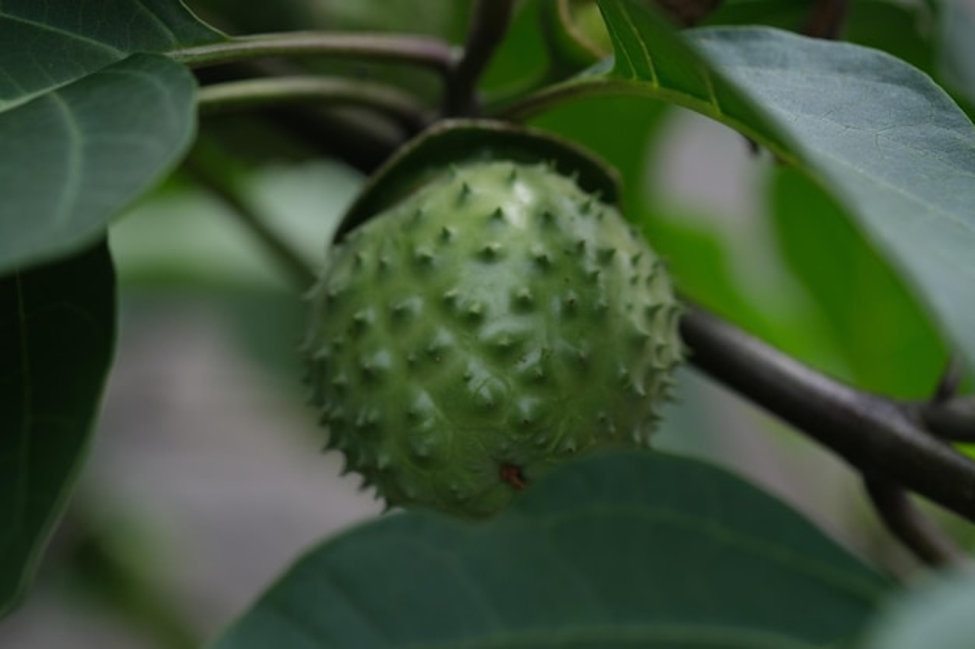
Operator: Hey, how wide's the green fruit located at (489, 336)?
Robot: About 3.4 cm
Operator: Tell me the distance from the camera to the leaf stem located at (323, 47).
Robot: About 20.6 cm
